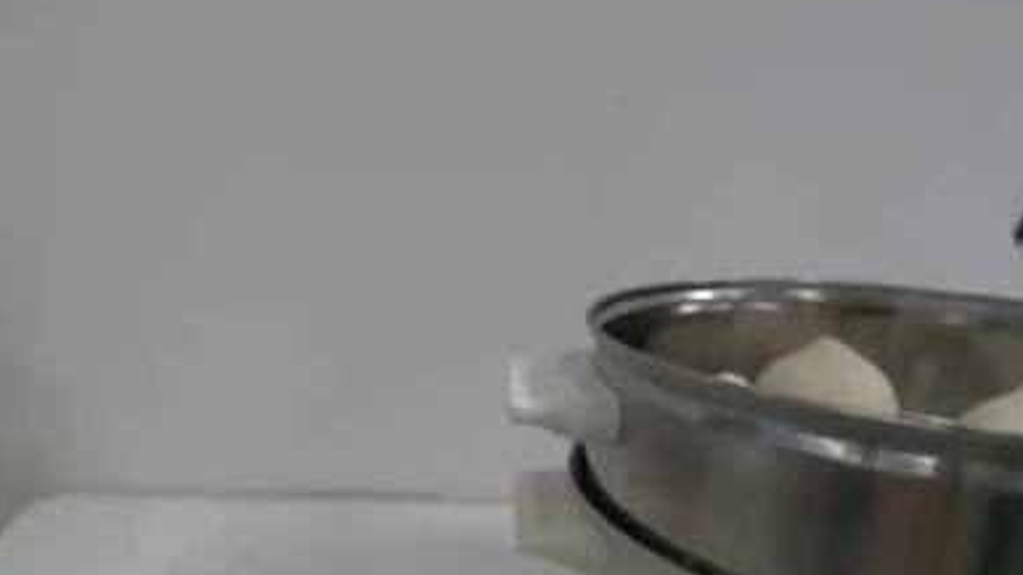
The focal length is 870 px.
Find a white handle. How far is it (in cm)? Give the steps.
Position in the image: (560, 396)
Endpoints: (510, 397), (616, 397)
Size in pixels = 616 - 510 = 106 px
Physical size ≈ 4.4 cm
Distance from the camera = focal length * physical size / size in pixels = 870 * 4.4 / 106 = 36.1 cm
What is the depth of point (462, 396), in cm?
71.3
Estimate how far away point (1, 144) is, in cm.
64.9
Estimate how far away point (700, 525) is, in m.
0.321
